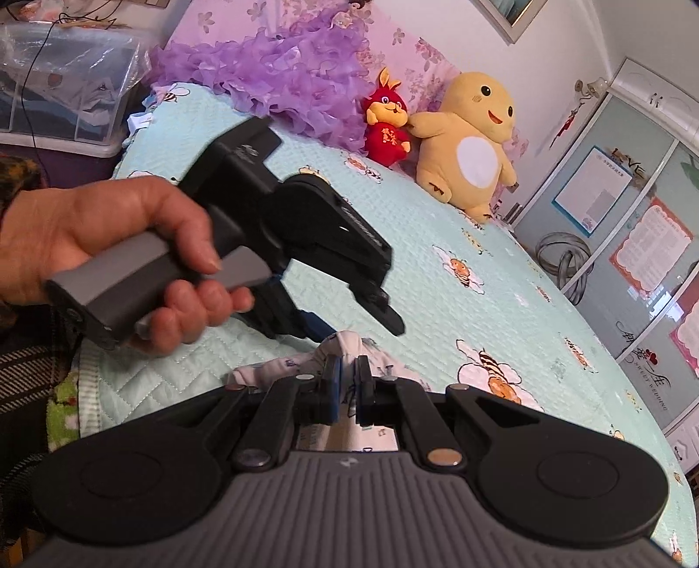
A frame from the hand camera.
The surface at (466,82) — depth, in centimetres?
103.1
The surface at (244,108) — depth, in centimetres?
63.2
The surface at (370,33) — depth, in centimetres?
88.0
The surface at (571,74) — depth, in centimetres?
144.4
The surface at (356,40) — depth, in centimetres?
82.9
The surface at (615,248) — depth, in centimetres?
172.0
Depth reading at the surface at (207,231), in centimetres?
14.9
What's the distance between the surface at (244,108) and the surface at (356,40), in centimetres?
50.3
